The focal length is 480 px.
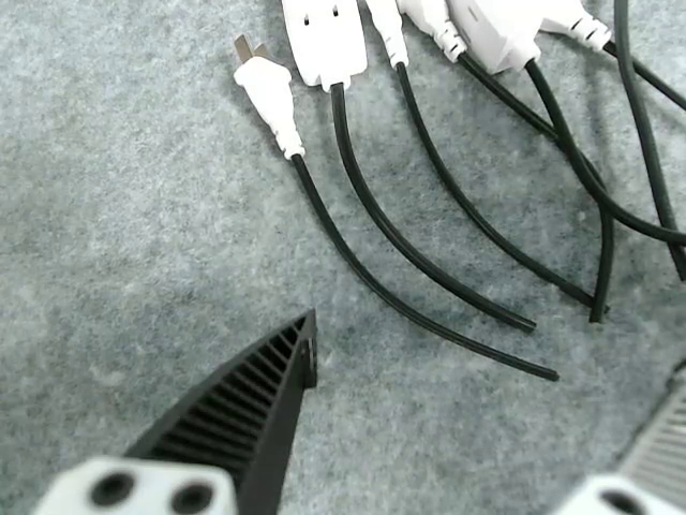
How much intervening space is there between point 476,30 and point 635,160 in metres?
0.08

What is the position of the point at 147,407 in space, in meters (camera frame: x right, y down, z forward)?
(-0.070, 0.054, 0.175)

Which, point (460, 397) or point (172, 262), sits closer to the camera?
point (460, 397)

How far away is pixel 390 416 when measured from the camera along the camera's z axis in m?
0.17

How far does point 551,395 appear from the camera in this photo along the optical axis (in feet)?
0.54

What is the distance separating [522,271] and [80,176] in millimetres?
181

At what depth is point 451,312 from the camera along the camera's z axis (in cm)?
17.5

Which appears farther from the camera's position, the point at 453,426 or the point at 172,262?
the point at 172,262

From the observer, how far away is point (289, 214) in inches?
7.50

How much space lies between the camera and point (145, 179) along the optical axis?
0.20 m

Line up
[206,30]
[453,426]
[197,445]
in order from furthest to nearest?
[206,30] > [453,426] > [197,445]

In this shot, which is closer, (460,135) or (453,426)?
(453,426)

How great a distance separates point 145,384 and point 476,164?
150 mm

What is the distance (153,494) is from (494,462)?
12.6cm

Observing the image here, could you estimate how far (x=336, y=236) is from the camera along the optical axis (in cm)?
18.4

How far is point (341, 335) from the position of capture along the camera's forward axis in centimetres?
17.6

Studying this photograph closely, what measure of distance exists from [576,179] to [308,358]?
128mm

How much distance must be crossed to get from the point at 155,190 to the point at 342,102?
8.3 centimetres

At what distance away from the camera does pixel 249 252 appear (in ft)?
0.61

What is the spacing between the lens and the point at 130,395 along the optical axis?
0.18 metres

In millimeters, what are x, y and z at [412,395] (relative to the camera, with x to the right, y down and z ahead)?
(24, 48, 168)

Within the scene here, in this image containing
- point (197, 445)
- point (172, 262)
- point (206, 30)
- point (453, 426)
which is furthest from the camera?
point (206, 30)

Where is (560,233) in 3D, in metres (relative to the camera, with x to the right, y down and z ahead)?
(0.081, -0.009, 0.180)
